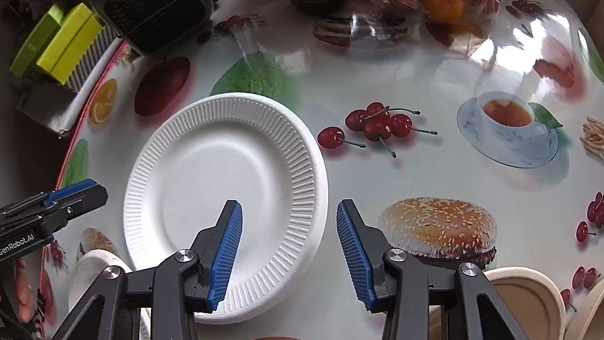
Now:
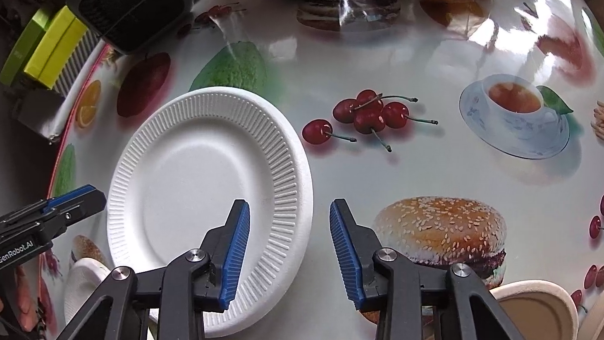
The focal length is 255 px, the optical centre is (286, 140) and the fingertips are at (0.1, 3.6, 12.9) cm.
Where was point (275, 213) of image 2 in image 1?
[293, 207]
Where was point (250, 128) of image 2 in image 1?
[271, 132]
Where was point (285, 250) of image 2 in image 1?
[302, 240]
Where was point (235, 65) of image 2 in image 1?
[255, 74]
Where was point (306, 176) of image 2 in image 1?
[323, 175]
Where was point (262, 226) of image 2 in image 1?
[280, 219]
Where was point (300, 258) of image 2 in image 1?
[315, 248]
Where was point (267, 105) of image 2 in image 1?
[287, 111]
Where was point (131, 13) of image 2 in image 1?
[154, 17]
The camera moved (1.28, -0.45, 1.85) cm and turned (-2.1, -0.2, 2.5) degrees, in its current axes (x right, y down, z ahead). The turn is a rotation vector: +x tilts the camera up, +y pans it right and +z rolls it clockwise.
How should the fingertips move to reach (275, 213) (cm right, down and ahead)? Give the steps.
In image 1: (293, 207)
Lens distortion: small
Corrected for the turn = (293, 207) rotated by (2.1, 0.2, -2.5) degrees = (297, 197)
Disparity in x = 297 - 275 = 22 px
Pixels from centre = 297 - 286 = 11 px
Depth = (focal length · move right - pixels from centre · move ahead) / disparity = (255 · 1.28 - 11 · 1.85) / 22 = (326.4 - 20.35) / 22 = 306.05 / 22 = 13.9 cm
Right of the camera = (x - centre x) · depth / focal length = (275 - 286) · 13.9 / 255 = -0.6 cm
Down from the camera = (y - centre y) · depth / focal length = (213 - 140) · 13.9 / 255 = 4.0 cm
Offset = (right, down, depth) - fingertips = (-0.6, 4.0, 13.9) - (0.1, 3.6, 12.9) = (-0.7, 0.4, 1.0) cm
Between the fingers? maybe
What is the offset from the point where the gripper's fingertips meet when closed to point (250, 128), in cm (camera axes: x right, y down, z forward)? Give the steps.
In image 1: (271, 132)
Lens distortion: small
Corrected for the turn = (271, 132) rotated by (2.1, 0.2, -2.5) degrees = (271, 123)
Disparity in x = 271 - 250 = 21 px
Pixels from centre = 271 - 286 = -15 px
Depth = (focal length · move right - pixels from centre · move ahead) / disparity = (255 · 1.28 - (-15) · 1.85) / 21 = (326.4 - (-27.75)) / 21 = 354.15 / 21 = 16.9 cm
Right of the camera = (x - centre x) · depth / focal length = (250 - 286) · 16.9 / 255 = -2.4 cm
Down from the camera = (y - centre y) · depth / focal length = (128 - 140) · 16.9 / 255 = -0.8 cm
Offset = (right, down, depth) - fingertips = (-2.4, -0.8, 16.9) - (0.1, 3.6, 12.9) = (-2.5, -4.4, 4.0) cm
Between the fingers? no
